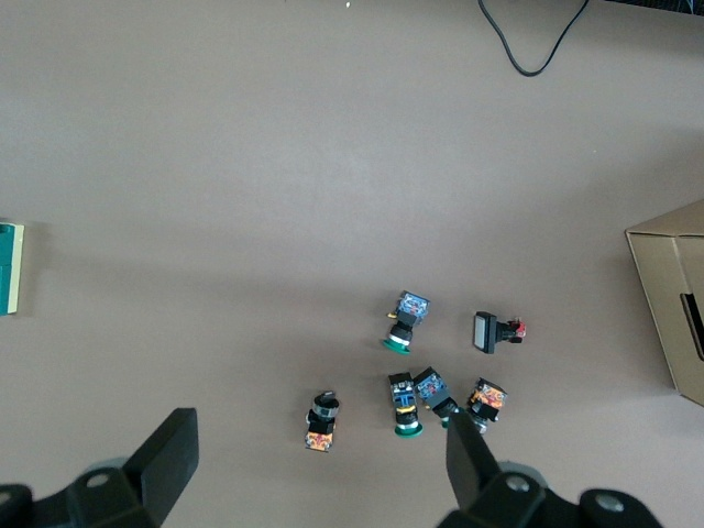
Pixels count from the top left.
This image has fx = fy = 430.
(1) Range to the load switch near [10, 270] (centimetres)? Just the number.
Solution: 55.4
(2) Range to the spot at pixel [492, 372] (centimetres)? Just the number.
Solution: 59.1
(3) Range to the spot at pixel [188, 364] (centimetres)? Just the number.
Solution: 58.7
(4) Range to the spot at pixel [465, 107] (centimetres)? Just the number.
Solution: 55.5
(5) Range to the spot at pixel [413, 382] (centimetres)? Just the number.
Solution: 56.6
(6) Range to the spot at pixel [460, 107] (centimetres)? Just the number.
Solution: 55.5
